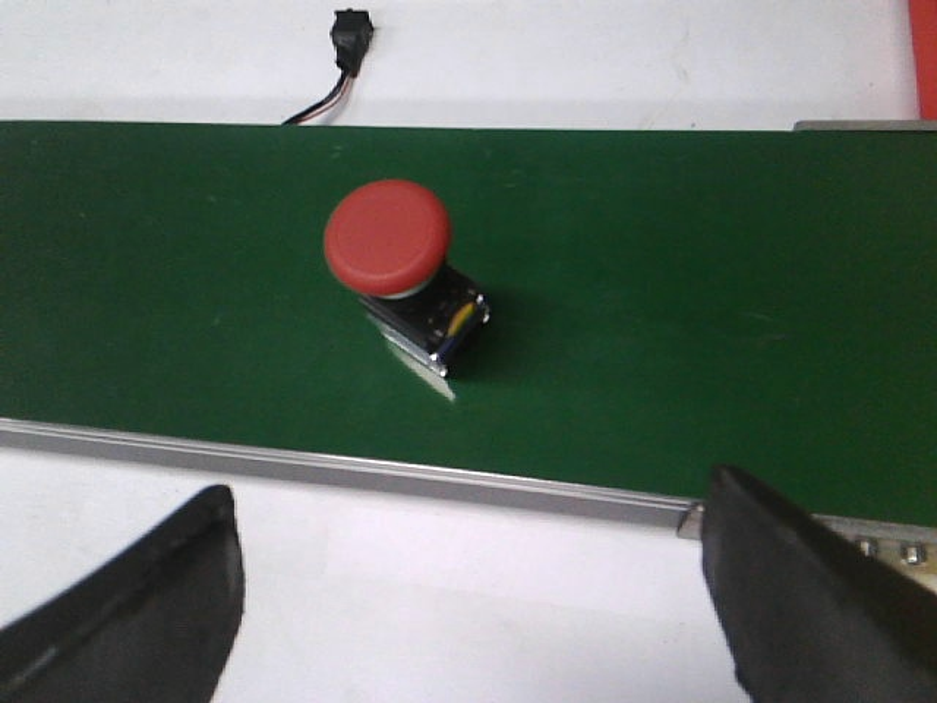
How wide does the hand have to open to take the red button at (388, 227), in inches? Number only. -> 1.4
